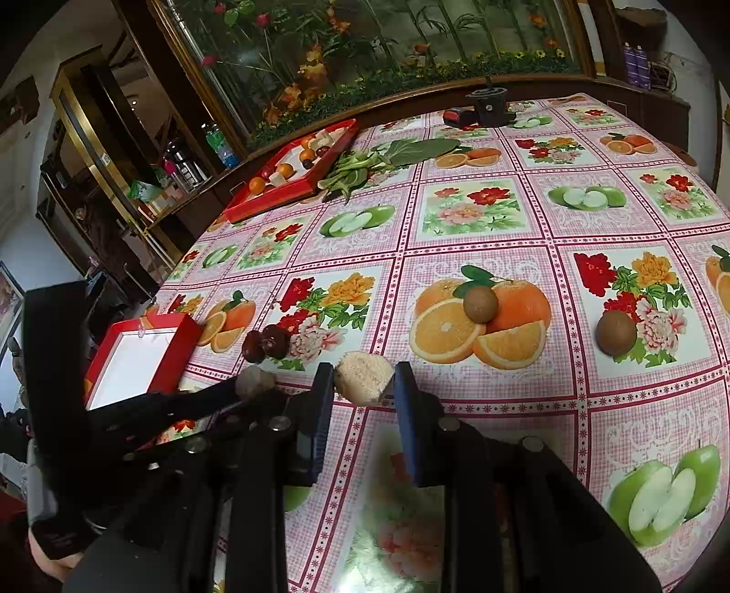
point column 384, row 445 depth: 13.2 centimeters
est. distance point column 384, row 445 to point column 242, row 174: 156.5 centimeters
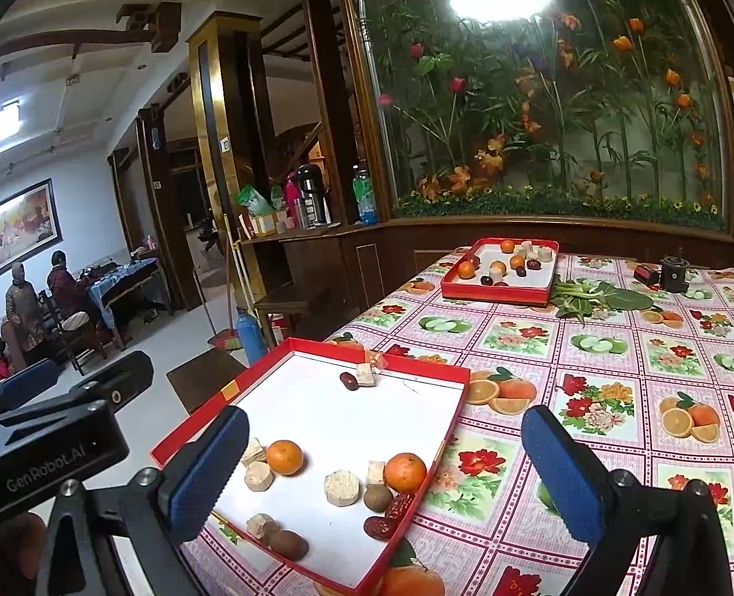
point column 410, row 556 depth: 17.6 centimeters
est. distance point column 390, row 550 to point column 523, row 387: 24.1 centimeters
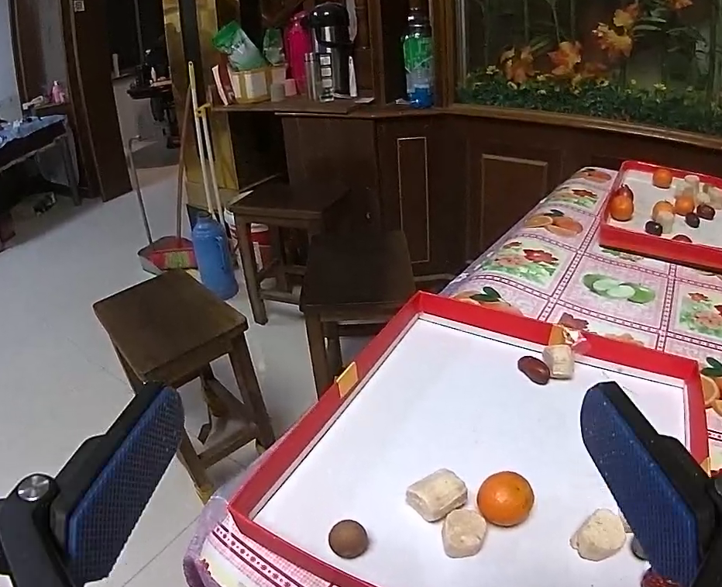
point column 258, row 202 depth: 158.7 centimeters
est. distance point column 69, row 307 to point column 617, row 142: 235.8 centimeters
